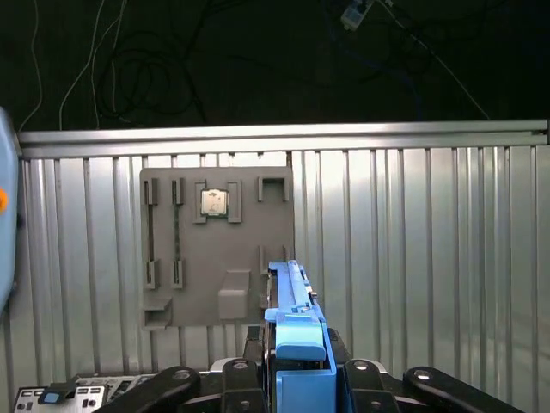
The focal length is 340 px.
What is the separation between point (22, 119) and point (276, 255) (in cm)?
132.8

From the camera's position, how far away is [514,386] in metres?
0.504

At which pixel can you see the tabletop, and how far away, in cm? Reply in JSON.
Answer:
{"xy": [412, 249], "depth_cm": 49.1}

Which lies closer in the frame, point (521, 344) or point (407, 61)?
point (521, 344)

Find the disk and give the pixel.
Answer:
[296,310]

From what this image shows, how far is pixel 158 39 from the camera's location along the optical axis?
4.216ft

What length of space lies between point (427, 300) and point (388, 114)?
101.1 centimetres

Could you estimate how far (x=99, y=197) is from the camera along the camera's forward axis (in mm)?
467

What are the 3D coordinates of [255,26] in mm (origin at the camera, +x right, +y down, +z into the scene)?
(-75, -708, 1294)

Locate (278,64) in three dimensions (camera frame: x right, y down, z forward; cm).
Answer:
(1.1, -56.2, 130.5)

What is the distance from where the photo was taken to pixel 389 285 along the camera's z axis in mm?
490

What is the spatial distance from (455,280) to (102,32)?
1.442m

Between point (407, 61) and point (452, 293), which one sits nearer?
point (452, 293)

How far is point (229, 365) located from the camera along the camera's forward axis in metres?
0.110

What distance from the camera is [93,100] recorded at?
4.222 feet

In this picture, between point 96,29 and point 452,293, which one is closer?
point 452,293

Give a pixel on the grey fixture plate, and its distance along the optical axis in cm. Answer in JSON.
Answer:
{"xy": [219, 249], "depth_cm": 46.8}

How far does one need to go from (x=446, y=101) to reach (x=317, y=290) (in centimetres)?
119.6

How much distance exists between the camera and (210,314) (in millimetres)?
472

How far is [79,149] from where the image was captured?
46.3 centimetres

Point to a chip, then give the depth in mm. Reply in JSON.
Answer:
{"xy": [213, 201], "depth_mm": 453}
